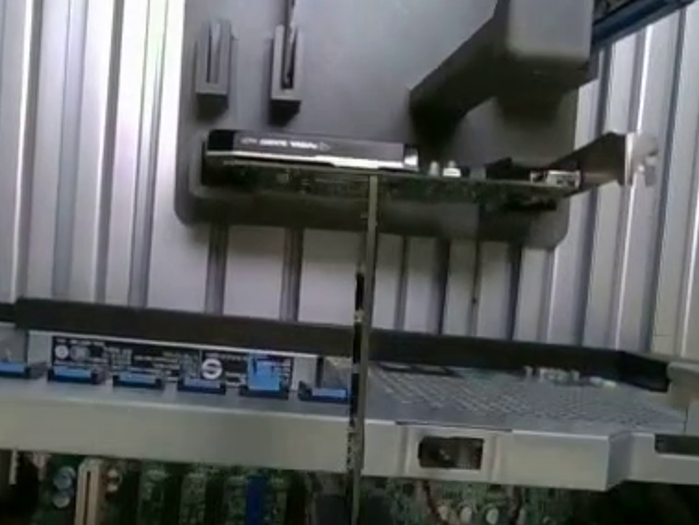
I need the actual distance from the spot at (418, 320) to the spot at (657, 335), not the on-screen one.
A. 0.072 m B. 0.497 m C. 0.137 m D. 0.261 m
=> C
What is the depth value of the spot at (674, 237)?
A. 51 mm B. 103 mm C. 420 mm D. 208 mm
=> C
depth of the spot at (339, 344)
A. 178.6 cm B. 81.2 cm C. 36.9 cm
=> C
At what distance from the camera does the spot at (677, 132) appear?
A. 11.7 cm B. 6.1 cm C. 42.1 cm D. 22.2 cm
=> C
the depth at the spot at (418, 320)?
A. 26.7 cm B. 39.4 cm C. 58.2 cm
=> B
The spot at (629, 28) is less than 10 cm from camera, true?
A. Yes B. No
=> B
